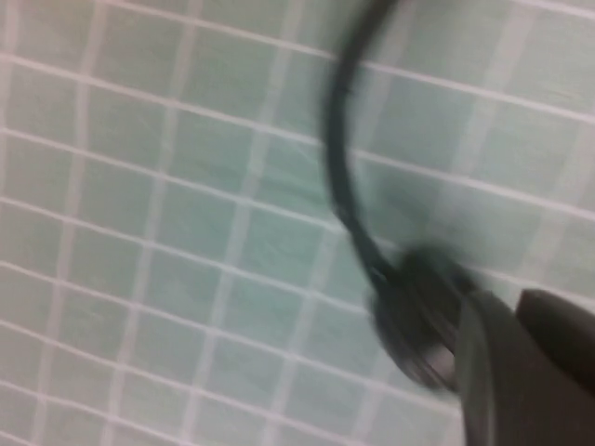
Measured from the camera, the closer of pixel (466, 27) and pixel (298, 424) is pixel (466, 27).
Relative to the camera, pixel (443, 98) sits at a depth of 264 millimetres.
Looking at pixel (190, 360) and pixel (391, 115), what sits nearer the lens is pixel (391, 115).
